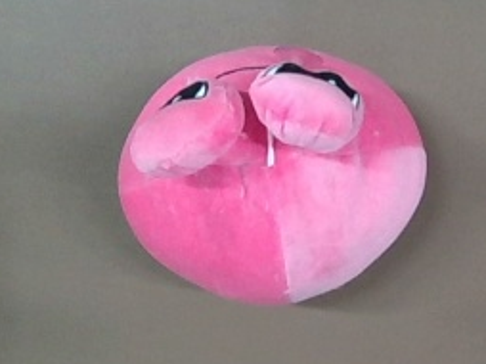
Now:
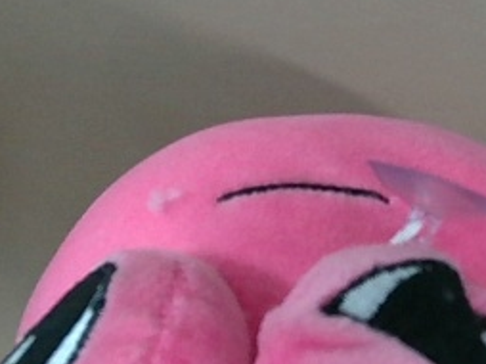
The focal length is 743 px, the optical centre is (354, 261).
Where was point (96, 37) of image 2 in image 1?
[17, 78]
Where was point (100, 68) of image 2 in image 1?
[23, 95]
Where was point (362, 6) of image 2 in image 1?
[151, 21]
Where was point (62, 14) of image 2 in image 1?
out of view
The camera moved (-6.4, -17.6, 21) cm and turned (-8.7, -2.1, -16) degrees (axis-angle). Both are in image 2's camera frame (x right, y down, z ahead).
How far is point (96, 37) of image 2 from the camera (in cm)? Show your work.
In image 1: (17, 78)
Lens distortion: small
Corrected for the turn = (17, 78) rotated by (8.7, 2.1, 16) degrees = (112, -130)
Shift in y = -130 - 37 = -167 px
Pixels from centre = -130 - 261 = -391 px
Depth = (focal length * move down - pixels from centre * move ahead) / shift = (743 * (-17.6) - (-391) * 21) / (-167) = (-13076.8 - (-8211)) / (-167) = -4865.8 / (-167) = 29.1 cm
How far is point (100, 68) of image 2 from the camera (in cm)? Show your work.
In image 1: (23, 95)
Lens distortion: small
Corrected for the turn = (23, 95) rotated by (8.7, 2.1, 16) degrees = (114, -110)
Shift in y = -110 - 68 = -178 px
Pixels from centre = -110 - 261 = -371 px
Depth = (focal length * move down - pixels from centre * move ahead) / shift = (743 * (-17.6) - (-371) * 21) / (-178) = (-13076.8 - (-7791)) / (-178) = -5285.8 / (-178) = 29.7 cm
